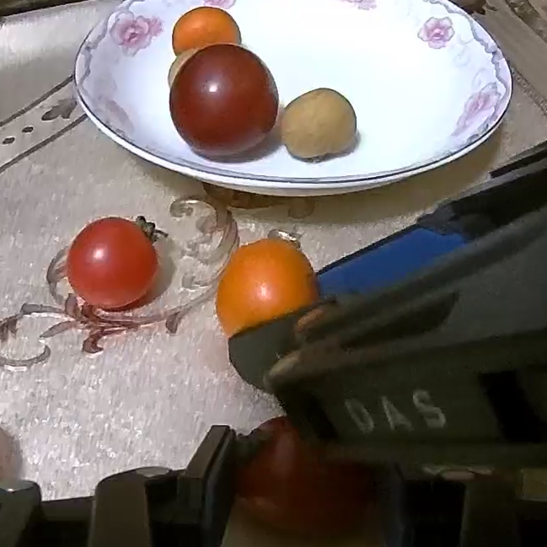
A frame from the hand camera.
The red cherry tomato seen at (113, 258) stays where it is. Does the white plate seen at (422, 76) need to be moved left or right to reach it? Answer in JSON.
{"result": "left"}

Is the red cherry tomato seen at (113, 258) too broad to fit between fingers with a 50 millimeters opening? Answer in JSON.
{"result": false}

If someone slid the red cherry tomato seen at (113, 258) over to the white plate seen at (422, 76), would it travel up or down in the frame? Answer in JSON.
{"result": "up"}

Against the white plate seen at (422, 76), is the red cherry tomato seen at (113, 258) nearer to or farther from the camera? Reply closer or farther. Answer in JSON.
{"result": "closer"}

